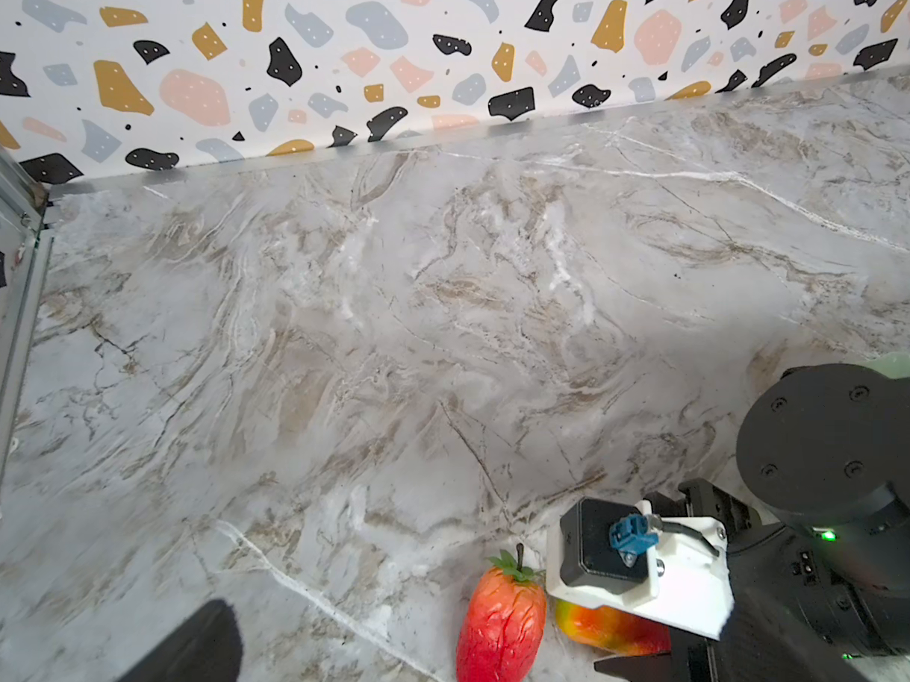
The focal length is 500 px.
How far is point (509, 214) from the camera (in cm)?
50.9
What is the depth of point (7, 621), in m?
0.32
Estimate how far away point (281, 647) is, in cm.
32.2
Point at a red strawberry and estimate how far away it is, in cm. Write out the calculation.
Position in the image: (502, 627)
Edges: (466, 615), (540, 638)
Apparent size = √((540 − 466)² + (638 − 615)²) = 77 px
Physical size ≈ 4.5 cm
Depth = focal length × physical size ÷ apparent size = 500 × 4.5 ÷ 77 = 29.2 cm
